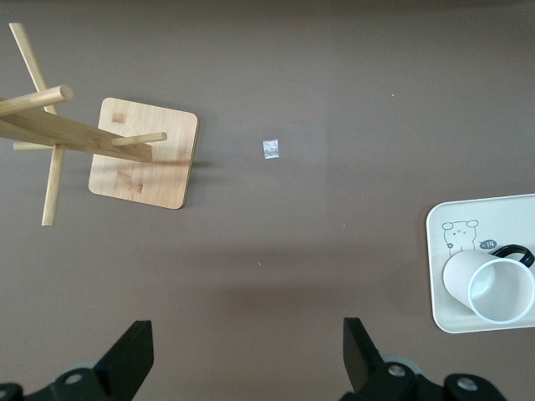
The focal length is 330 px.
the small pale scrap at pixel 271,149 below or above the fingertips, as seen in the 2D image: above
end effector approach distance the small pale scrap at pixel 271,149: 37.6 centimeters
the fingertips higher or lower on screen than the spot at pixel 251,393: higher
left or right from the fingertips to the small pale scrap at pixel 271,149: right
